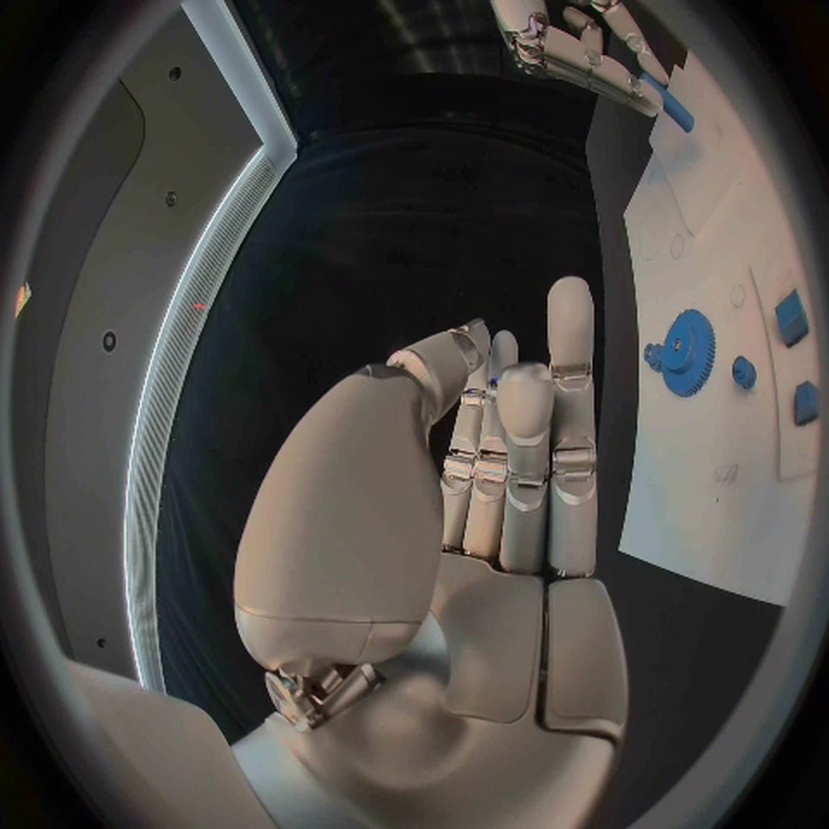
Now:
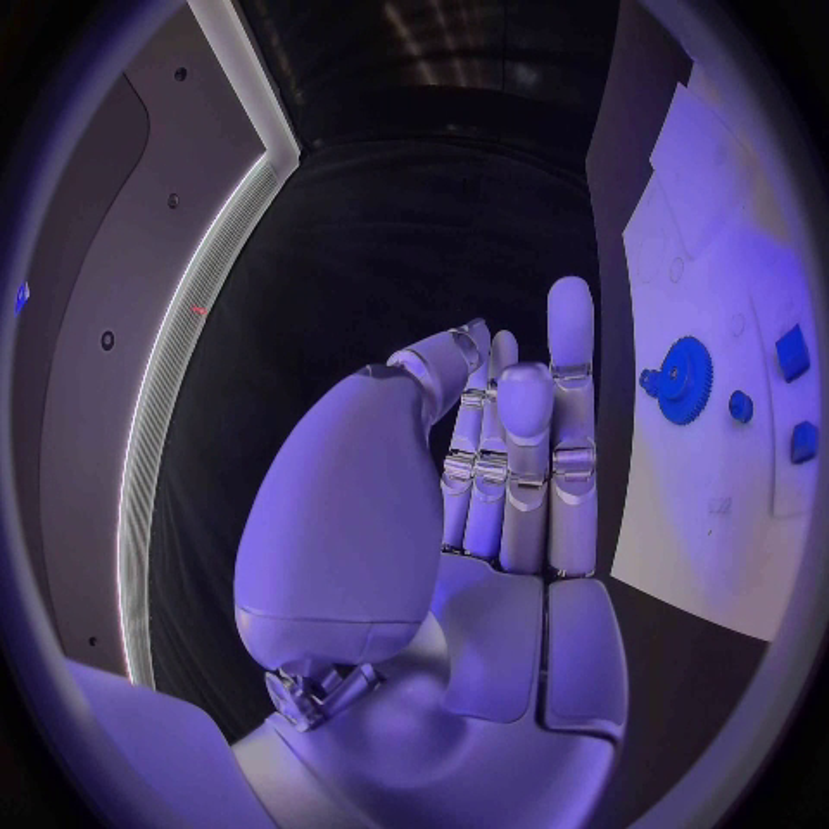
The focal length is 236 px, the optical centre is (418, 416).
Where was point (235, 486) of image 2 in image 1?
[241, 479]
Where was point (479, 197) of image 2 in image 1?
[478, 183]
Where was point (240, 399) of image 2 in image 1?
[244, 393]
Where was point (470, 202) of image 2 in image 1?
[470, 188]
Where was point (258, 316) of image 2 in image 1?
[259, 310]
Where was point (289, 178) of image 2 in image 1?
[287, 171]
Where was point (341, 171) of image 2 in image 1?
[338, 162]
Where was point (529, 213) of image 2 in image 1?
[529, 197]
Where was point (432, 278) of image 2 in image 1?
[433, 264]
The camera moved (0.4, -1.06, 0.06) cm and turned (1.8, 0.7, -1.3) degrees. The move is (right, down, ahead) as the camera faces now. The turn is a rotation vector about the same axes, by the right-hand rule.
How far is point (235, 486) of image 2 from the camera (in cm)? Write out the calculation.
In image 1: (241, 479)
Lens distortion: too large to triangulate
Depth by eye ≈ 68.9 cm
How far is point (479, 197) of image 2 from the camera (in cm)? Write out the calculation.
In image 1: (478, 183)
Lens distortion: too large to triangulate
Depth by eye ≈ 69.6 cm
